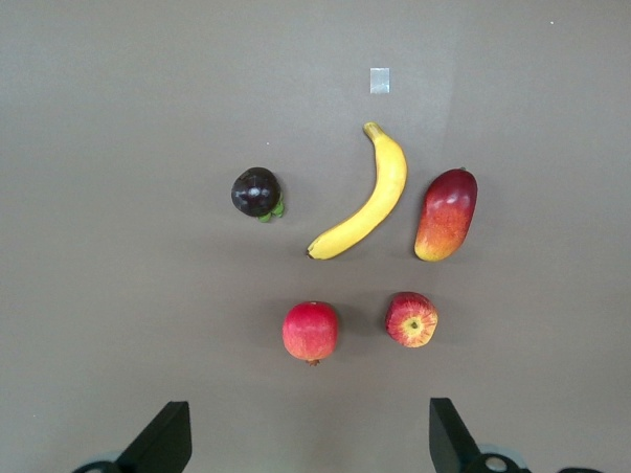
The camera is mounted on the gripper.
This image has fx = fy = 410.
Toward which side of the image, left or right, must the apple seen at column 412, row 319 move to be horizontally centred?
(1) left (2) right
(1)
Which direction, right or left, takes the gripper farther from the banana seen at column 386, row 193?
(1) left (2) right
(1)
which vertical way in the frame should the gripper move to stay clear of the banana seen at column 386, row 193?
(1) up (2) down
(2)
